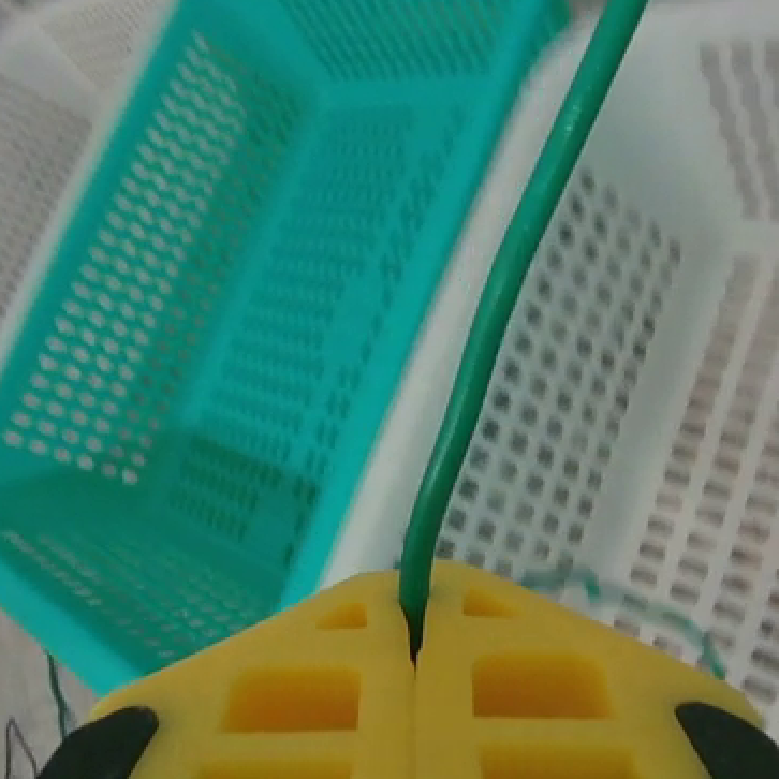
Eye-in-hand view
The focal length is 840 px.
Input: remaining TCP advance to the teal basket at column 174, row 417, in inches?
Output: 13 inches
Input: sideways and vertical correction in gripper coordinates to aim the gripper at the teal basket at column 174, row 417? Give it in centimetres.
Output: left: 13 centimetres, down: 20 centimetres
